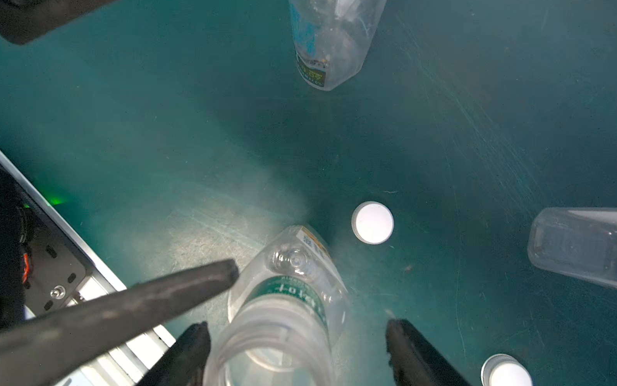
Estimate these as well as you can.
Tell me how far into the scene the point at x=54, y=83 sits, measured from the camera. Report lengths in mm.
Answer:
It's about 280 millimeters away.
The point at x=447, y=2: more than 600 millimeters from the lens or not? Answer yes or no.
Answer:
No.
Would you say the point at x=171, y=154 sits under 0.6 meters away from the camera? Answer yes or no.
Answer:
Yes.
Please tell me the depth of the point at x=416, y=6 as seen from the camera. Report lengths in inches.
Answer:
Somewhere near 11.7 inches.
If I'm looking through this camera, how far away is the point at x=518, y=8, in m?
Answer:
Around 0.299 meters.
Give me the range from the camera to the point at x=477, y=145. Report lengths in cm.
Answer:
28.7 centimeters or so.
